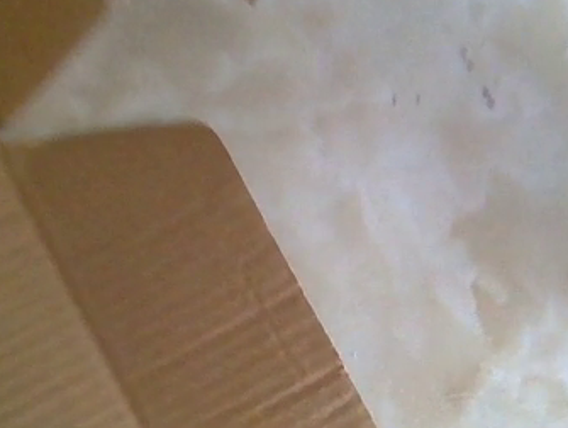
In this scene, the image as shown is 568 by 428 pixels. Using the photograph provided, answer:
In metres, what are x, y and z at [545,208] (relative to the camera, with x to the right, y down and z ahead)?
(0.080, -0.002, 0.208)

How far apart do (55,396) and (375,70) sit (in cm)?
12.7

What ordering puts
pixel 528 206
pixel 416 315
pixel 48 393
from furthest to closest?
pixel 528 206 > pixel 416 315 > pixel 48 393

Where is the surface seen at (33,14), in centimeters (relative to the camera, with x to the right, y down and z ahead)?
(-5.3, -4.2, 14.1)

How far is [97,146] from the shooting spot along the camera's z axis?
0.165 m

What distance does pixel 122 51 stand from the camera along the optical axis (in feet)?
0.574

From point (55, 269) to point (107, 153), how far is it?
1.26 inches

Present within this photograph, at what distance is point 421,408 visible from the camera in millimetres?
176

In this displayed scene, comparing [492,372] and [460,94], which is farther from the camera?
[460,94]

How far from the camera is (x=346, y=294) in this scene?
177 mm

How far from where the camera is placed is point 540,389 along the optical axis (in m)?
0.189

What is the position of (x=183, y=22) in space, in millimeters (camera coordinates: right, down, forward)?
(-27, -52, 183)

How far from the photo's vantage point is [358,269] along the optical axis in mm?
181

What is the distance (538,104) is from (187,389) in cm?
14.3

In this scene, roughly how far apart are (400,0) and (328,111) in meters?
0.048

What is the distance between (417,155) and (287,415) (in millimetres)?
84

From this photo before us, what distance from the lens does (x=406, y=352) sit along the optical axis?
17.9cm

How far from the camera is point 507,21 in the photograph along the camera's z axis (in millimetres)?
223

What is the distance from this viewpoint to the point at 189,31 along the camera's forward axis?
0.601 feet

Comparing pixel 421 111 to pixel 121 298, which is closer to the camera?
pixel 121 298

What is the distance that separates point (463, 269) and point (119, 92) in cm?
10.7

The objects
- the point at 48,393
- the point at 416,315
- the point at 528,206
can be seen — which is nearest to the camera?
the point at 48,393
